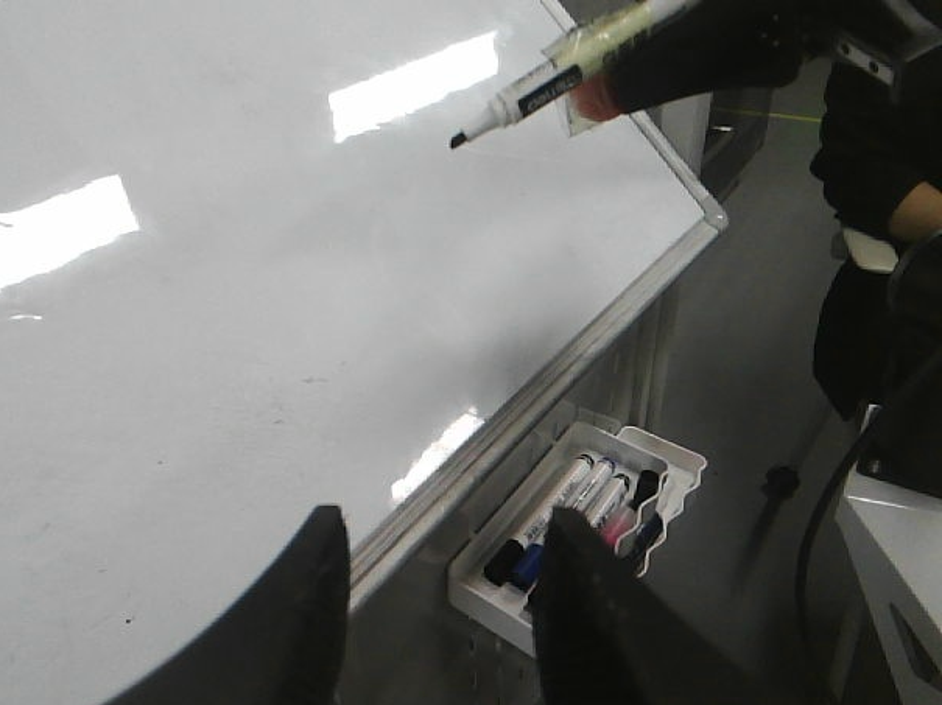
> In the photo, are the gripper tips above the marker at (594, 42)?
No.
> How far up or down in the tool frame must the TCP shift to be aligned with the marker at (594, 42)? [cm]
The gripper should go 7.6 cm up.
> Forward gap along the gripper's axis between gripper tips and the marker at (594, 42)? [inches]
8.6 in ahead.
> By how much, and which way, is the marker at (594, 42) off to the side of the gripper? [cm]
6.1 cm to the right, approximately.
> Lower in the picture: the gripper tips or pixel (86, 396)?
In the picture, the gripper tips appear lower than pixel (86, 396).
